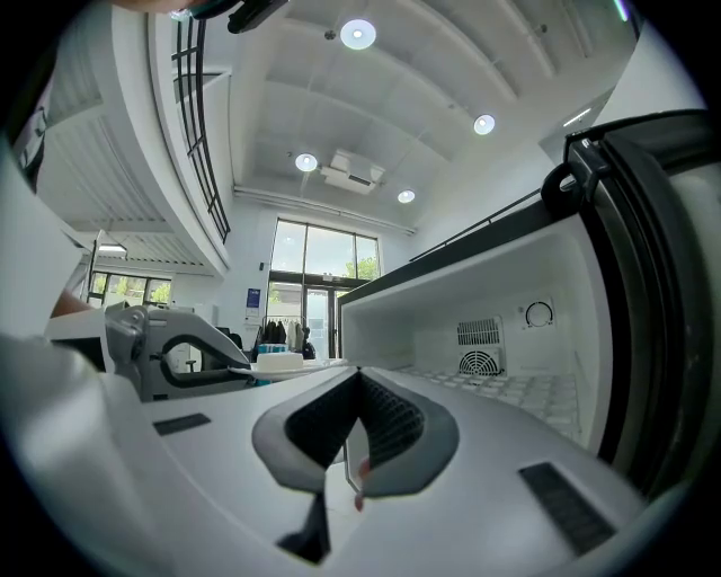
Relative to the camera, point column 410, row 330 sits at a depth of 44 centimeters.
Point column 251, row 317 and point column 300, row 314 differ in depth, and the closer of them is point column 251, row 317.
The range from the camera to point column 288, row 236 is 442 centimeters.
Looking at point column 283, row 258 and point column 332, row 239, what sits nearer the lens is point column 283, row 258.
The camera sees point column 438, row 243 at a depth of 485 centimeters.
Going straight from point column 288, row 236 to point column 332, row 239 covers 129 centimeters.
